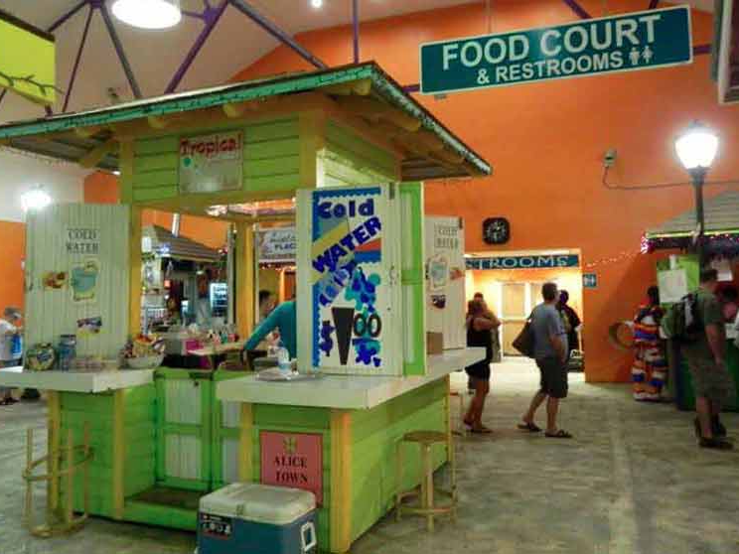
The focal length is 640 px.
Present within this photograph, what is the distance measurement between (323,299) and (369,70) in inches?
52.8

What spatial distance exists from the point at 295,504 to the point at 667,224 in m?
7.63

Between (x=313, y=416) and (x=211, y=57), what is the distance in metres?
10.0

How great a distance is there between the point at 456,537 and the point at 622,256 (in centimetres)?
791

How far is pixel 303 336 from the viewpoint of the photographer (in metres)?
3.88

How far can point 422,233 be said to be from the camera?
374 cm

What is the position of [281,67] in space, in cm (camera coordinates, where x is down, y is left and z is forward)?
(-421, 176, 1281)

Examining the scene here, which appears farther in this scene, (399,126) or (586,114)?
(586,114)

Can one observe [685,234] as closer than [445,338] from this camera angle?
No

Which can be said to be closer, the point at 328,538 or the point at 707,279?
the point at 328,538

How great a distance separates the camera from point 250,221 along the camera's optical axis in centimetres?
622

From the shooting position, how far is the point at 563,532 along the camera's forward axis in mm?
3973

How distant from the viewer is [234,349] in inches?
211

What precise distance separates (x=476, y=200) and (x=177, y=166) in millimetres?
7836

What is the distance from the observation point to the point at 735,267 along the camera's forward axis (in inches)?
382

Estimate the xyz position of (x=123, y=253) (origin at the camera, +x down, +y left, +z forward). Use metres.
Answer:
(-0.17, 1.76, 4.59)

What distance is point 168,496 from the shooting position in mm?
4296

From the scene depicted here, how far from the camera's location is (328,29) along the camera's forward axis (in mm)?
12314

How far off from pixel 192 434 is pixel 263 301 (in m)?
2.60

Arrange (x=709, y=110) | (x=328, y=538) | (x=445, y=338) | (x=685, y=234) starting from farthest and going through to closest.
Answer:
(x=709, y=110) > (x=685, y=234) > (x=445, y=338) > (x=328, y=538)

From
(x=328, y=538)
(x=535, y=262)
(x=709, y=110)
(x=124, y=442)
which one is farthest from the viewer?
(x=535, y=262)

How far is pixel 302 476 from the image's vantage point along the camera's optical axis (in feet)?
12.1

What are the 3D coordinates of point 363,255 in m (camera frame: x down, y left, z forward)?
(-0.13, 0.04, 3.78)
